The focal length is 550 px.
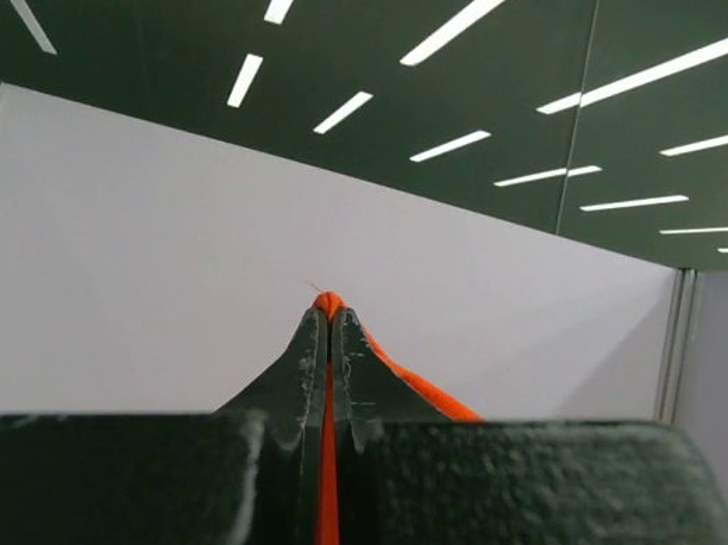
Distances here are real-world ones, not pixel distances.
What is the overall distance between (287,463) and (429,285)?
840 millimetres

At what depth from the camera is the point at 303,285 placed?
2.656 ft

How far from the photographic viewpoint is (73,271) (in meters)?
0.70

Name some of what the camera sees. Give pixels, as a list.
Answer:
- orange t-shirt (330, 478)

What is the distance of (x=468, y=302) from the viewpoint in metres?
0.90

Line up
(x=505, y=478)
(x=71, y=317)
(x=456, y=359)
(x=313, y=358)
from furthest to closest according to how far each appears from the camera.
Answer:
1. (x=456, y=359)
2. (x=71, y=317)
3. (x=313, y=358)
4. (x=505, y=478)

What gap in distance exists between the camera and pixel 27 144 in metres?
0.69

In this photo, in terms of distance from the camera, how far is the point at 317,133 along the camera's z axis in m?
0.84

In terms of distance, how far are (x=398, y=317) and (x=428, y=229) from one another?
5.82 inches

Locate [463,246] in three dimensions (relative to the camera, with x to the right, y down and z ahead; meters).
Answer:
(0.161, -0.043, 0.898)

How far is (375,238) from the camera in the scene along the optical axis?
84.6cm

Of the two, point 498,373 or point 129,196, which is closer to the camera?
point 129,196

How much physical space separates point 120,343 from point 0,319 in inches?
5.90

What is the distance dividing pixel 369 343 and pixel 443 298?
0.78 m

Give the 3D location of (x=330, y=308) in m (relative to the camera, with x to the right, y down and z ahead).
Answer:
(-0.009, 0.009, 0.145)

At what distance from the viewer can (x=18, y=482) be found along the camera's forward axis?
0.104ft

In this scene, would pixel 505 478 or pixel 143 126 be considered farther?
pixel 143 126

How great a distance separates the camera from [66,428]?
0.111ft
